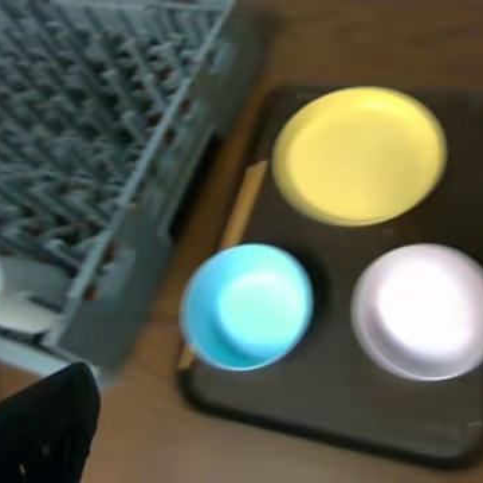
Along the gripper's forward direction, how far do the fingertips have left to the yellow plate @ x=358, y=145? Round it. 0.44m
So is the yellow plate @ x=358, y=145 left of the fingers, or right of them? Right
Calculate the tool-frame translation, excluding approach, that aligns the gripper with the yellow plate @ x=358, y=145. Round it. Right: 0.06m, then down: 0.04m
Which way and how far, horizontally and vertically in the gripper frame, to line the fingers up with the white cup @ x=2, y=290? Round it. Left: 0.27m, then down: 0.13m
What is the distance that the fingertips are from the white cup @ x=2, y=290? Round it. 0.40m
